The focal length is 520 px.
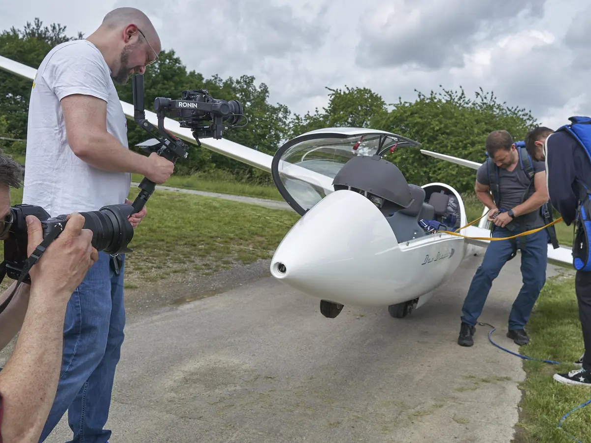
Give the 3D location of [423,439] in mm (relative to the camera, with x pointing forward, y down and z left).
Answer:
(2913, 1233, -722)

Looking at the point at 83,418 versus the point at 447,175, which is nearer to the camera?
the point at 83,418

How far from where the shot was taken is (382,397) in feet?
11.4

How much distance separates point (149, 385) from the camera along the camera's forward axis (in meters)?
3.45

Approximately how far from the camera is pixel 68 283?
1.35 meters

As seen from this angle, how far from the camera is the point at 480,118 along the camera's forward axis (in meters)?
23.9

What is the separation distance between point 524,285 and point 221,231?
6.31m

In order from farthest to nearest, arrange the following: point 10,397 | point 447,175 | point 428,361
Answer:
point 447,175 → point 428,361 → point 10,397

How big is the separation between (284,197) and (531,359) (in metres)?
2.53

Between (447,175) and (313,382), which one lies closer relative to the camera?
(313,382)

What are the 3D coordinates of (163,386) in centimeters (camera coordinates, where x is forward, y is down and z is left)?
(344, 108, 86)

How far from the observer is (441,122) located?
808 inches

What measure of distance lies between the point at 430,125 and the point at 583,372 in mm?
16947

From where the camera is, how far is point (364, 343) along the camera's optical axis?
14.8 ft

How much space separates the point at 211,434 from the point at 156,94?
119 ft

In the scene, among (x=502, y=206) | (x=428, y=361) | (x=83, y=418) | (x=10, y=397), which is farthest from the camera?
(x=502, y=206)

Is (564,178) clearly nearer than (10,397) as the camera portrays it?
No

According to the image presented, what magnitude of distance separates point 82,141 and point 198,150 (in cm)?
2970

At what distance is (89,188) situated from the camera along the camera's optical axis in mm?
2144

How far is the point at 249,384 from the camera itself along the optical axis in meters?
3.57

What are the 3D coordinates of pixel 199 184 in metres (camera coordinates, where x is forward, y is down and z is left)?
(22.29, -1.56, 4.06)

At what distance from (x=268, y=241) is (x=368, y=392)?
626cm

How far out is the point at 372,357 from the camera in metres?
4.23
